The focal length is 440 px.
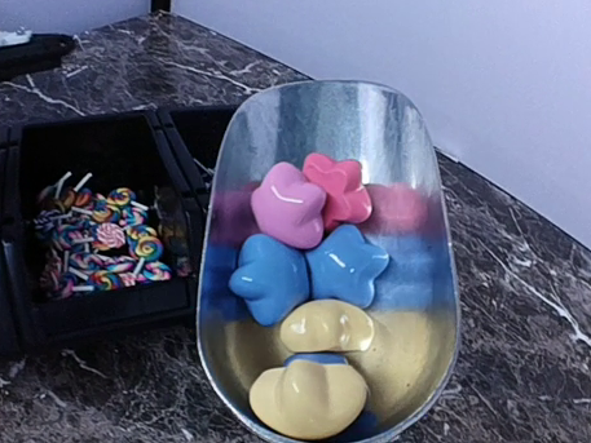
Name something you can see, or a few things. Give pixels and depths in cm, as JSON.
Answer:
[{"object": "silvery scoop", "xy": [323, 128], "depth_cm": 14.9}, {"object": "candies", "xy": [268, 275], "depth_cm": 12.3}]

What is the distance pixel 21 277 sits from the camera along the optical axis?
0.702ft

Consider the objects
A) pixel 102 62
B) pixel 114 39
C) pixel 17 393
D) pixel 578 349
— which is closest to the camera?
pixel 17 393

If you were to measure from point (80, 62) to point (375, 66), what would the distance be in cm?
42.4

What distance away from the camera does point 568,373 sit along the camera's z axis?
13.02 inches

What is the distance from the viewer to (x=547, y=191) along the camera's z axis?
1.626 ft

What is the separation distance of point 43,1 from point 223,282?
74.8 centimetres

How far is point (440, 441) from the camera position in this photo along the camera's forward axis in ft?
0.909

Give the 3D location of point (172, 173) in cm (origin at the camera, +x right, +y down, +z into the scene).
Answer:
(-8.2, -3.2, 28.9)

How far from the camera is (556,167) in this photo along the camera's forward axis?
474 mm

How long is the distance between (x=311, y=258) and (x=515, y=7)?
0.455 metres

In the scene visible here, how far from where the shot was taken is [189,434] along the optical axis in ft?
0.843

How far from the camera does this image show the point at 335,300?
123 millimetres

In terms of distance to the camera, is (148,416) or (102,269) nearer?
(148,416)

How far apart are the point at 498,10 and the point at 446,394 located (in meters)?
0.416

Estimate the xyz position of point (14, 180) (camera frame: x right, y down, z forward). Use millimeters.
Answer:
(-183, -29, 250)

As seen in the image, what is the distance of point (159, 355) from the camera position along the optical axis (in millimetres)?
293

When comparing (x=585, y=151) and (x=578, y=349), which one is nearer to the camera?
(x=578, y=349)
